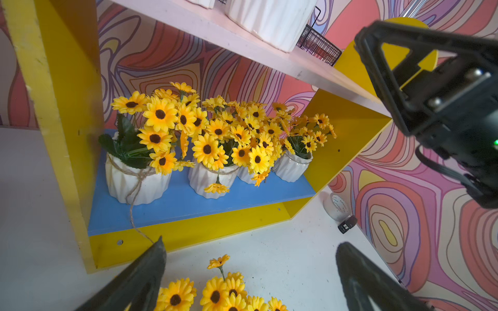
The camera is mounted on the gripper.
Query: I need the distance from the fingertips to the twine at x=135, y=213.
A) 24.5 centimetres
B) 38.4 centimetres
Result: A)
